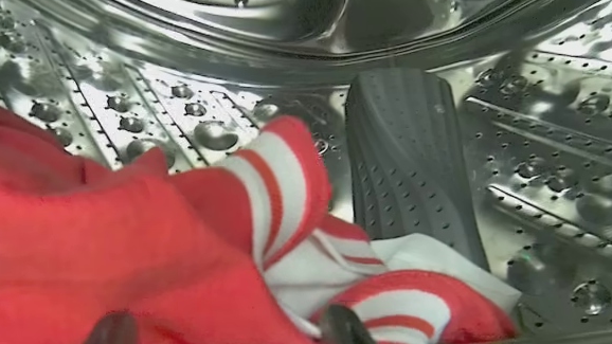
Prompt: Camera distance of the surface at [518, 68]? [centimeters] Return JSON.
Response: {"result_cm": 32.2}

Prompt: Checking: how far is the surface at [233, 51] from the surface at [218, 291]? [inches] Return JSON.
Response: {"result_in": 12.0}

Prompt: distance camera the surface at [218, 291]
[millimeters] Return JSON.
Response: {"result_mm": 74}

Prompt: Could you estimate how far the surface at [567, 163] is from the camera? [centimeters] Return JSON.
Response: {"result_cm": 26.3}

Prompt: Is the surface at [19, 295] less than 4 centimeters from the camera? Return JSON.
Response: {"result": false}

